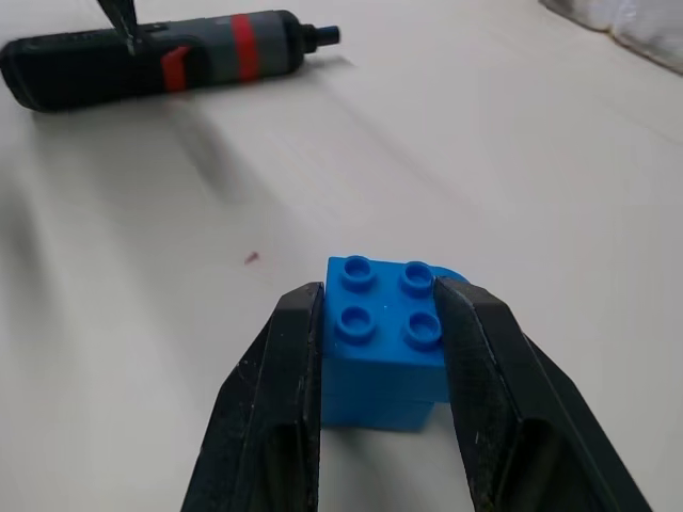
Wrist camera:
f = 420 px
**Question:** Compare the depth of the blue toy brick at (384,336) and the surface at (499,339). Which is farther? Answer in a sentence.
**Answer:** The blue toy brick at (384,336) is the farther one.

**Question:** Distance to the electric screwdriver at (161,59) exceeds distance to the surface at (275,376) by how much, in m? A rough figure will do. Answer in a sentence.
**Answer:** The electric screwdriver at (161,59) is 0.15m farther back.

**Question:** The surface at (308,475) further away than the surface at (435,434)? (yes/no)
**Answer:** no

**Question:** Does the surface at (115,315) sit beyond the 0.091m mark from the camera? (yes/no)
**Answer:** yes

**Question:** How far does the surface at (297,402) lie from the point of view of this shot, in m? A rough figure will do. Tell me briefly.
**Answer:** 0.06m, roughly.

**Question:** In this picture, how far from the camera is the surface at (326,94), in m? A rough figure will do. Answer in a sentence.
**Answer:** It's 0.24m away.

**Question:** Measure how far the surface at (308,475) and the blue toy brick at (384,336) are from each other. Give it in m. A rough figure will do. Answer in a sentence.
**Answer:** That's roughly 0.04m.

